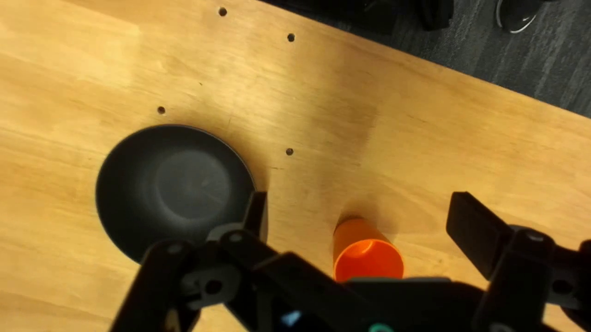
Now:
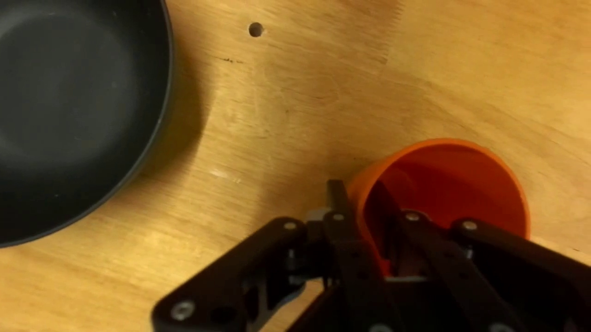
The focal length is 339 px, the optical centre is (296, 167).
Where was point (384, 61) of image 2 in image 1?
[358, 164]
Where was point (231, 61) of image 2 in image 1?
[276, 168]
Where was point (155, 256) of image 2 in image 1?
hidden
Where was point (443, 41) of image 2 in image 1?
[392, 153]
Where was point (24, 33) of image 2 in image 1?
[173, 161]
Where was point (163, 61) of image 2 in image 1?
[246, 184]
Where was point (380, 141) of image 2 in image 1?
[356, 205]
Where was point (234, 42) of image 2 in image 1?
[278, 158]
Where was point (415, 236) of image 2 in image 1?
on the gripper
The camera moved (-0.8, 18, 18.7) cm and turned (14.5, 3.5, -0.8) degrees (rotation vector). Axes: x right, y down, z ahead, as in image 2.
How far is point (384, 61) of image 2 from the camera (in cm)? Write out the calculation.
In image 1: (358, 164)
Lens distortion: small
Corrected for the turn = (358, 164) rotated by (-14.5, -3.5, 0.8) degrees = (338, 252)
Shift in y = 252 - 61 = 191 px
Pixels from centre = 252 - 167 = 85 px
Depth = (focal length × move down - pixels from centre × move ahead) / shift = (339 × 18 - 85 × 18.7) / 191 = (6102 - 1589.5) / 191 = 4512.5 / 191 = 23.6 cm
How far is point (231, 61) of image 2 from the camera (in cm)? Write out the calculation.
In image 1: (276, 168)
Lens distortion: small
Corrected for the turn = (276, 168) rotated by (-14.5, -3.5, 0.8) degrees = (253, 256)
Shift in y = 256 - 61 = 195 px
Pixels from centre = 256 - 167 = 89 px
Depth = (focal length × move down - pixels from centre × move ahead) / shift = (339 × 18 - 89 × 18.7) / 195 = (6102 - 1664.3) / 195 = 4437.7 / 195 = 22.8 cm
